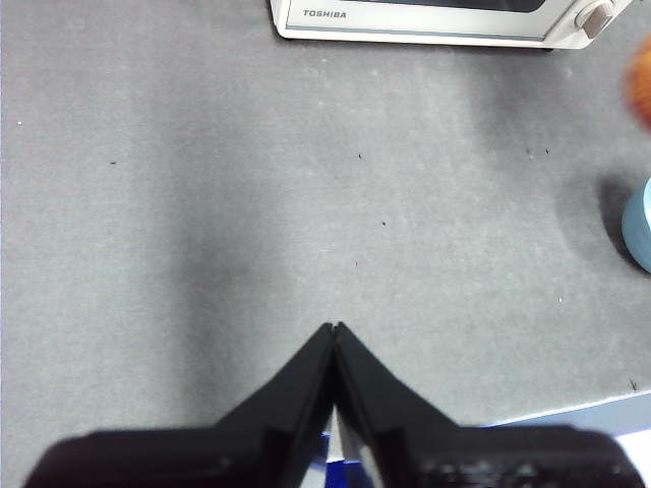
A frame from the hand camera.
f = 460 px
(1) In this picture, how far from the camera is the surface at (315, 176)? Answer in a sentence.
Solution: In camera coordinates, the surface at (315, 176) has a depth of 0.427 m.
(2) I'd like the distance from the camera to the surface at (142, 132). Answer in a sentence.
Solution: Judging by eye, the surface at (142, 132) is 0.403 m from the camera.
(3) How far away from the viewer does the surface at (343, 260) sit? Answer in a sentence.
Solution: The range from the camera to the surface at (343, 260) is 0.405 m.
